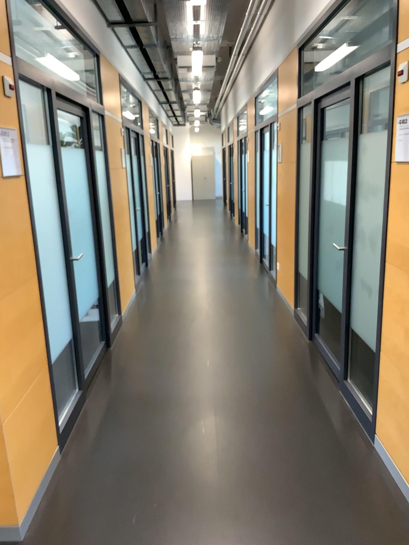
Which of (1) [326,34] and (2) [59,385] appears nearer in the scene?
(2) [59,385]

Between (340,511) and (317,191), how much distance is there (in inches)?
96.6

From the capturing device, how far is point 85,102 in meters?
3.44

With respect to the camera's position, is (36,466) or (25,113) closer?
(36,466)

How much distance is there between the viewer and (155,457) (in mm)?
2557

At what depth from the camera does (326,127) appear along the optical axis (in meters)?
3.44

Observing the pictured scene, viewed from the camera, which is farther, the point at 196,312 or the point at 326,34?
the point at 196,312

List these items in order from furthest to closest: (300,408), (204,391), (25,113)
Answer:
(204,391), (300,408), (25,113)

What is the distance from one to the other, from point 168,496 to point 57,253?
1495 millimetres

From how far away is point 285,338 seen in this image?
13.8 feet

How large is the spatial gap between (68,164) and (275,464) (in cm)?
277

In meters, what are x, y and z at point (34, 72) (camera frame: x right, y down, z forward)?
(-0.92, -1.06, 2.48)

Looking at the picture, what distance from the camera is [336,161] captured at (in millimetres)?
3209

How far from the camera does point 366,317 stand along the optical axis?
2602 mm

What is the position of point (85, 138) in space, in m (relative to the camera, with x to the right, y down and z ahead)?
(-0.95, -1.03, 3.66)

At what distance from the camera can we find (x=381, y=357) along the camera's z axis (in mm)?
2406

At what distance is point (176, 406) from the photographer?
308 centimetres

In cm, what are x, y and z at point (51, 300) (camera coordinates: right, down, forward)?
(-86, 19, 259)

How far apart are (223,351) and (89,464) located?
1.67 metres

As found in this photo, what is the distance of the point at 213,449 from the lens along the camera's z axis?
2.62 metres

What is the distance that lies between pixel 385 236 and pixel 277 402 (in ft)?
4.66

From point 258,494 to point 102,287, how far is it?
105 inches

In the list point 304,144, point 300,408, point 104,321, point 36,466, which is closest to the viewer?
point 36,466
